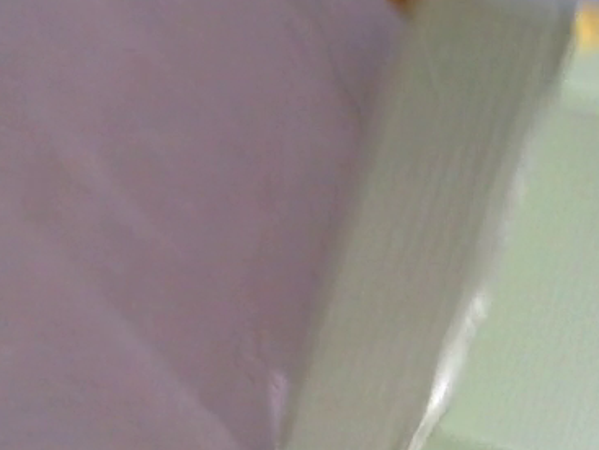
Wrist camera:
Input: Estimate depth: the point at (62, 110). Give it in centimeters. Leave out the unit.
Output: 27.9
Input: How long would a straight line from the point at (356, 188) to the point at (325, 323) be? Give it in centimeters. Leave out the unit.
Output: 3.5
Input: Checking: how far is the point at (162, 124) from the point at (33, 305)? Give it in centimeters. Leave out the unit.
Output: 9.9
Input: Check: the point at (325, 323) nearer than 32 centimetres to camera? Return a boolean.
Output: true
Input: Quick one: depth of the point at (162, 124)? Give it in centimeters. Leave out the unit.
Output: 27.4
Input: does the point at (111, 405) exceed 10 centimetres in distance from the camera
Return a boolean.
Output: true
